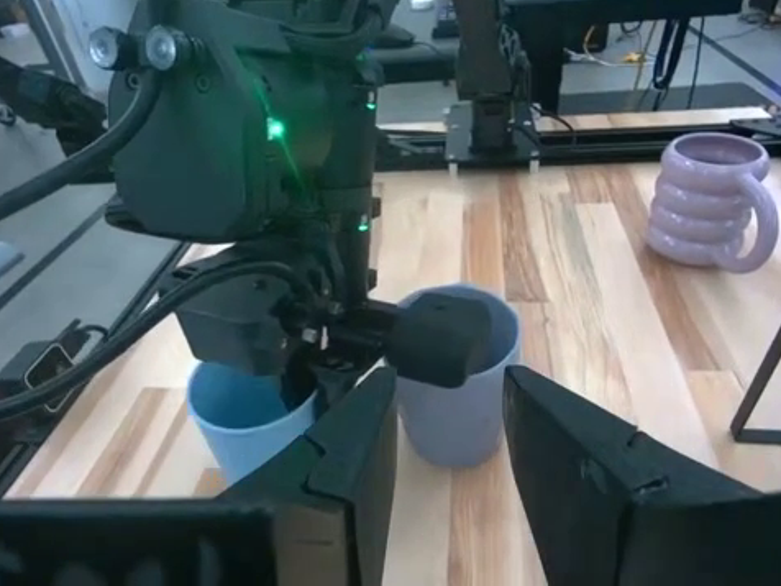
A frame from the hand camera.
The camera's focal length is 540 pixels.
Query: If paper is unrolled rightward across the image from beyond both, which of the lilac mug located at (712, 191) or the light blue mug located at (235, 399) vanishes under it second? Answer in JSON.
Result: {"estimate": "the lilac mug"}
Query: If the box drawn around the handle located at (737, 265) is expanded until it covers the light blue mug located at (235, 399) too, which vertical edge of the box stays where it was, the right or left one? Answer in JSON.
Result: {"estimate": "right"}
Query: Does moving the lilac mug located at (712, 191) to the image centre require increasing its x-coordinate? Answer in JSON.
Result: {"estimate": "no"}
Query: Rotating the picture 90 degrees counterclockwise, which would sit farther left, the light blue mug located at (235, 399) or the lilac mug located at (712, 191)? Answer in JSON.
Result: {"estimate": "the lilac mug"}
